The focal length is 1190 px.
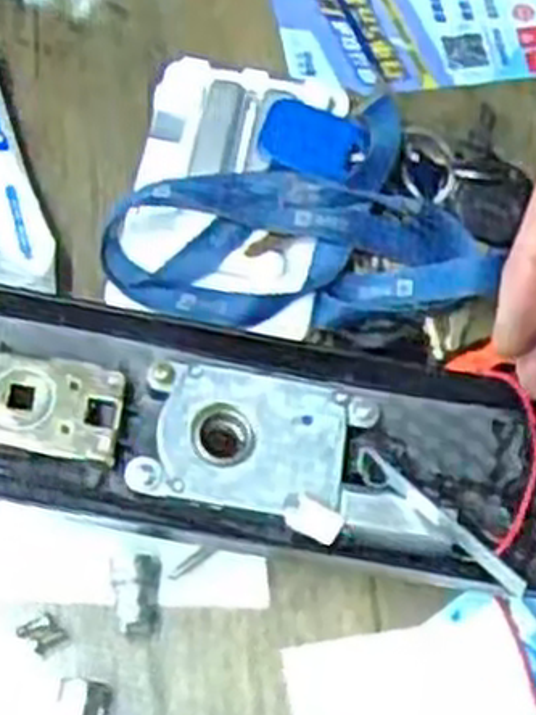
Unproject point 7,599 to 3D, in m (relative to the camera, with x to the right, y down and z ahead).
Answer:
(-0.093, 0.086, 0.425)

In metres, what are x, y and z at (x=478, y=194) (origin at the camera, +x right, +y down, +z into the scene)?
(0.085, -0.066, 0.481)

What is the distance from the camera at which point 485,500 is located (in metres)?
0.420

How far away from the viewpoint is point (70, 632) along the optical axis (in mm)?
422

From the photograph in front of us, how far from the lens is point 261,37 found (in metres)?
0.545

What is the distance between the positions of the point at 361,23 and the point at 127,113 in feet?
0.376

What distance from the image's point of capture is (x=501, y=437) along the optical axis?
42.6cm

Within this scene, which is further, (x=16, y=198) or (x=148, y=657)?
(x=16, y=198)

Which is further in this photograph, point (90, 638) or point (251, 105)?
point (251, 105)

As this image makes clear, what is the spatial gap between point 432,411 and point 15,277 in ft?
0.531

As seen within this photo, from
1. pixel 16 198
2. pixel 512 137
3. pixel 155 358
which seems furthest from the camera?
pixel 512 137

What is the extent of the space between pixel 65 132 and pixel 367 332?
0.165 m

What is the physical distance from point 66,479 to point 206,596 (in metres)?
0.076

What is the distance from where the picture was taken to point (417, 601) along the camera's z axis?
17.24 inches

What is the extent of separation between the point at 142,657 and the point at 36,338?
0.119 metres

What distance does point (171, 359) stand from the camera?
41.2 centimetres

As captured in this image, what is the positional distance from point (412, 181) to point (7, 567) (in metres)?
0.220

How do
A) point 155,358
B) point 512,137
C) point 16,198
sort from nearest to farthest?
point 155,358
point 16,198
point 512,137

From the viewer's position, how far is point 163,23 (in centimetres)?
54.2

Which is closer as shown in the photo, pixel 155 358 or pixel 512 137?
pixel 155 358

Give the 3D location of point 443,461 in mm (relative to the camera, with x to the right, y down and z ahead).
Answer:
(62, 37, 424)

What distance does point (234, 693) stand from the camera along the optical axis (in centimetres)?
42.2

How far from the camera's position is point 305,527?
0.386 meters
